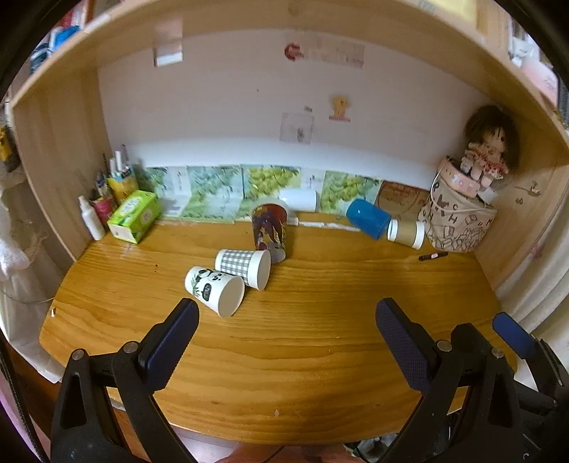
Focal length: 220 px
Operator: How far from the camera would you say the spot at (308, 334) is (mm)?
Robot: 332
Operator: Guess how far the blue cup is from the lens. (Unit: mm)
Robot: 489
